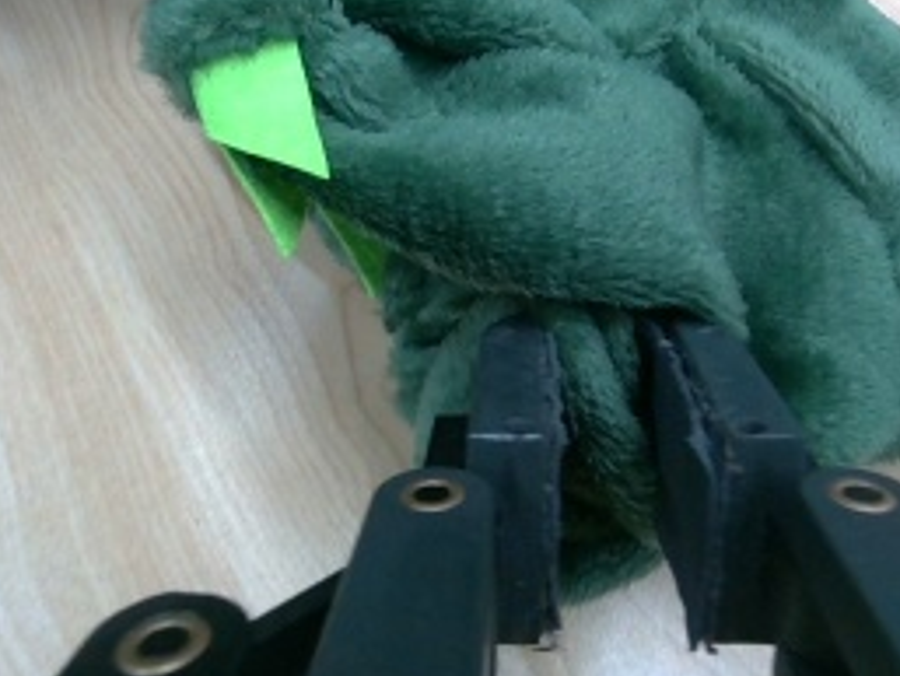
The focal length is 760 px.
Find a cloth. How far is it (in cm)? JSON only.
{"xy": [642, 124], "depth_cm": 9.6}
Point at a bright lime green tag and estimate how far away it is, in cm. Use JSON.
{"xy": [253, 106], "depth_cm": 8.9}
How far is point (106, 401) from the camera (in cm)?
13.8
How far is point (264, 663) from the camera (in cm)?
6.0
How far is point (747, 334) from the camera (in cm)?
9.8
